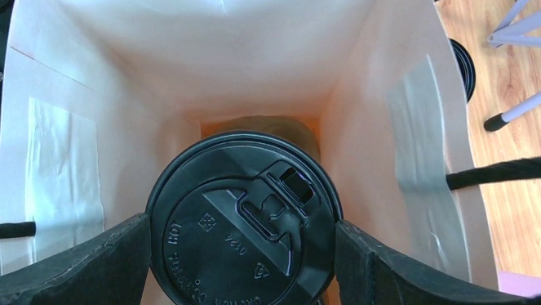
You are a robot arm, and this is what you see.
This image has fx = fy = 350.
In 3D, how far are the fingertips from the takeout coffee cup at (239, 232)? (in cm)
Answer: 0.7 centimeters
